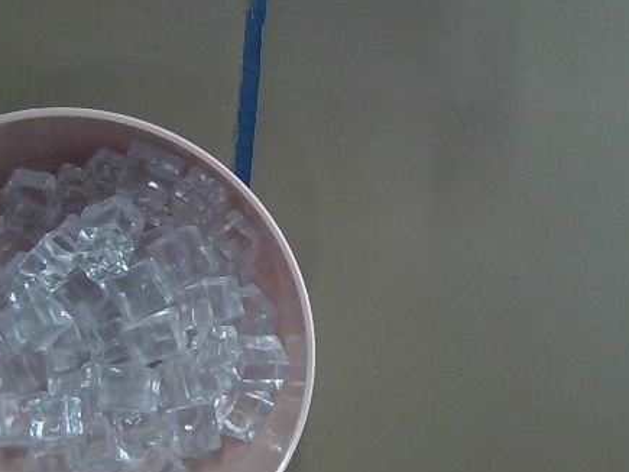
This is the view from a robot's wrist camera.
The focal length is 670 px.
Can you estimate how far the spot at pixel (560, 270) is from the spot at pixel (91, 103) (mm)? No need to be exact. about 273 millimetres
is the spot at pixel (340, 448) more distant from the lens than the ice seen at (100, 346) yes
Tell me the distance from the viewpoint to the spot at pixel (0, 258). I need it in mm. No need to be exact. about 323 millimetres
Tell me the distance from the viewpoint to the spot at pixel (381, 419). I need it in mm. No need to be exact. about 375 millimetres
How far does the camera sit from the spot at pixel (514, 89) (mm)? No need to be exact. about 370 millimetres
